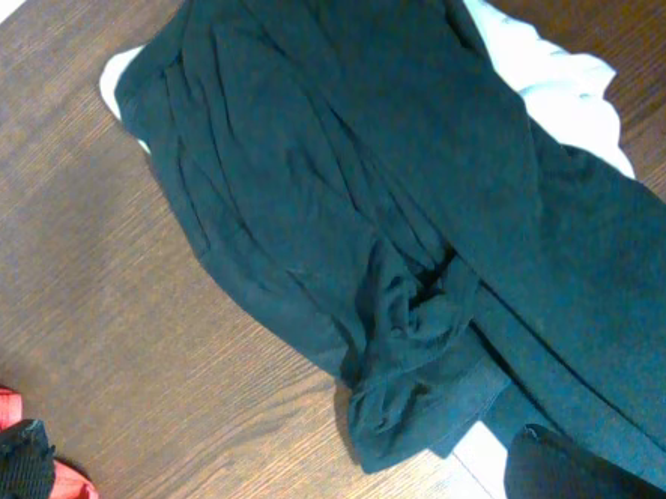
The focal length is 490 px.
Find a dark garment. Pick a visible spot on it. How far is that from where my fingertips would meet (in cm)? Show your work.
Where the fingertips would meet: at (277, 448), depth ≈ 9.5 cm
Dark garment: at (454, 257), depth ≈ 34.2 cm
Ahead = object depth - fingertip depth = 34.2 - 9.5 = 24.7 cm
Right of the fingertips ≈ 12.4 cm
Down from the fingertips ≈ -4.3 cm
Straight-line distance = √(ahead² + right² + down²) = √(24.7² + 12.4² + (-4.3)²) = 28.0 cm
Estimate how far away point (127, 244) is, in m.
0.397
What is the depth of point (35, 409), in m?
0.395
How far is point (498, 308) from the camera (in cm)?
33.5
